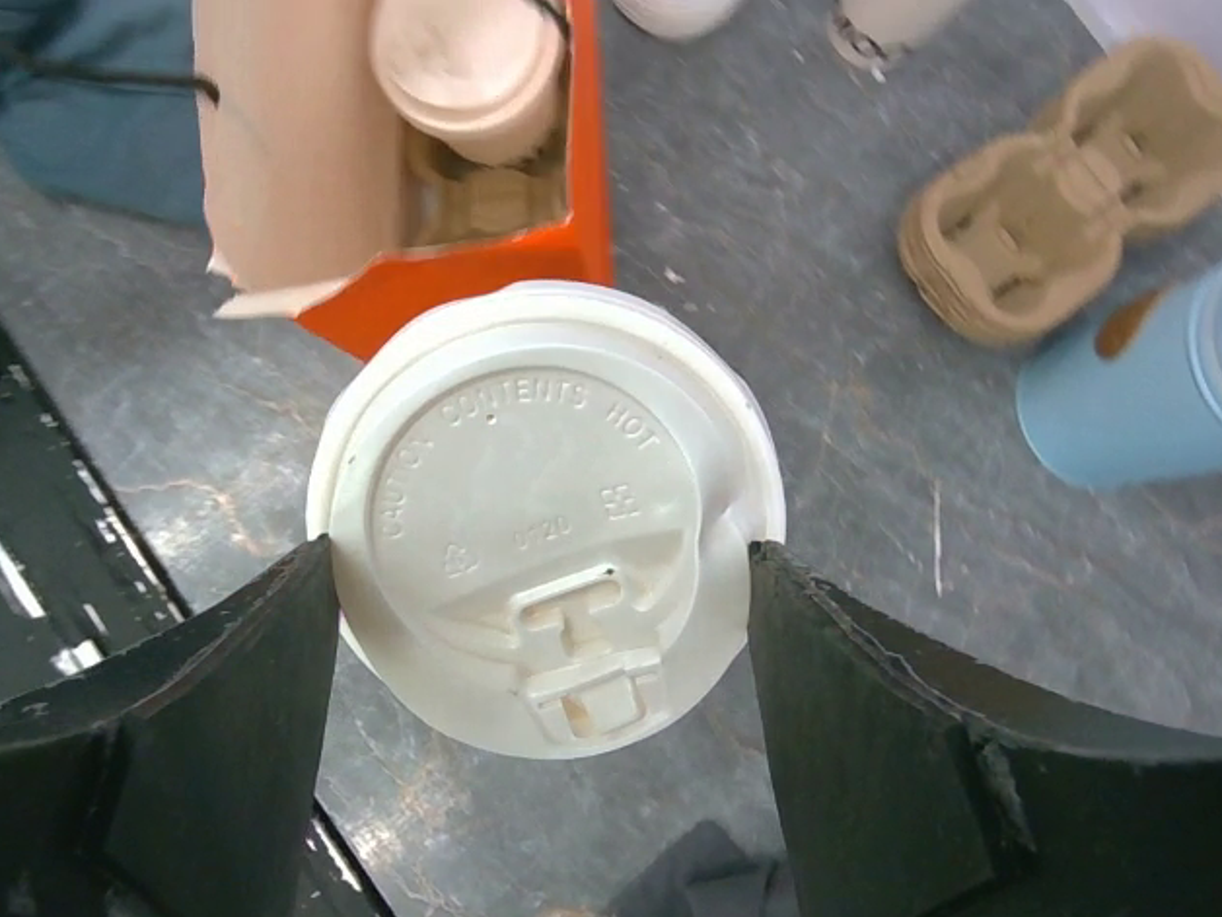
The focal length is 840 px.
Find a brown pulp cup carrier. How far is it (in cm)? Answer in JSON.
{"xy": [1133, 150], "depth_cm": 52.8}
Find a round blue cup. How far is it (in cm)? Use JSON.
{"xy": [1150, 413], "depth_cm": 43.4}
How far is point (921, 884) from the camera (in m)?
0.079
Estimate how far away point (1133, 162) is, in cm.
52.8
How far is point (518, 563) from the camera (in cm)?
14.8
